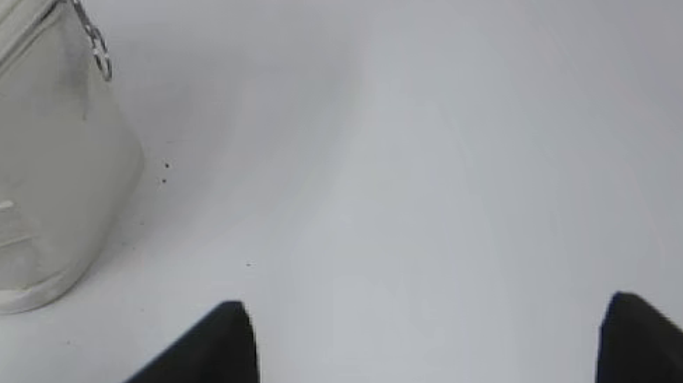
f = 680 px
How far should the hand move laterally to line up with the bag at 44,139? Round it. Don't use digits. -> Left by eighteen centimetres
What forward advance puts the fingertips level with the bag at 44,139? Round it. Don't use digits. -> Twenty-two centimetres
